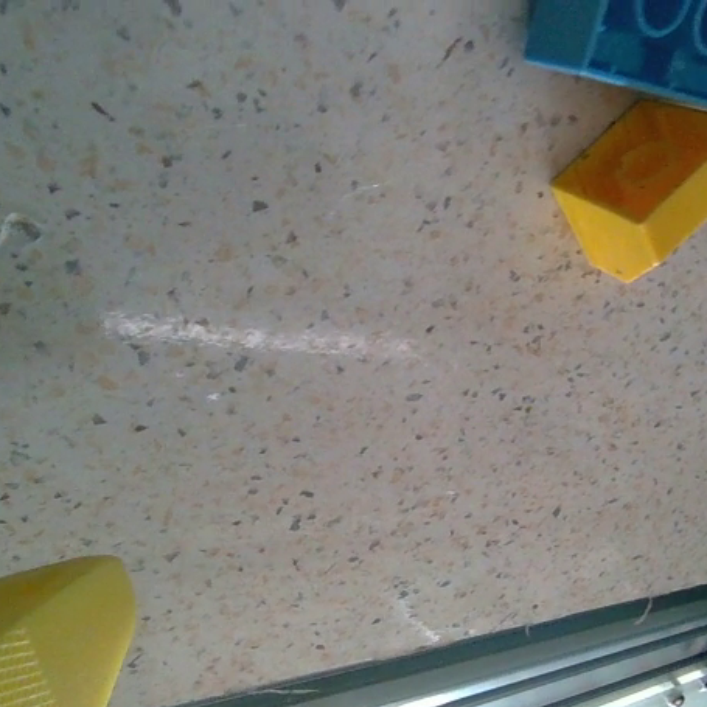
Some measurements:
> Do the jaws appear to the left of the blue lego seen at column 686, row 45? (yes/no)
Yes.
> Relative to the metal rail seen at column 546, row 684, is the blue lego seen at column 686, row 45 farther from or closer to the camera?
Closer.
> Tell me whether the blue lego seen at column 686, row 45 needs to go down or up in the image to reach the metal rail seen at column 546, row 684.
Down.
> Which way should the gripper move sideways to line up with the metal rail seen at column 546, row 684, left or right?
Right.
